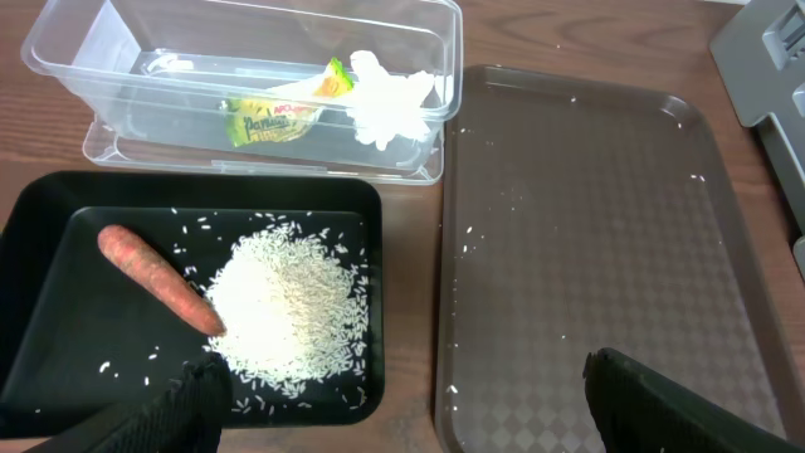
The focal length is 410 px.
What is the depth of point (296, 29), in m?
0.39
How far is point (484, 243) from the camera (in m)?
0.37
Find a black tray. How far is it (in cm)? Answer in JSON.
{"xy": [82, 320], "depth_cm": 30.4}
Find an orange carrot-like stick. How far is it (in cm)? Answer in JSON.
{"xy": [127, 251], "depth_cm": 30.6}
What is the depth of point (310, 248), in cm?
34.9
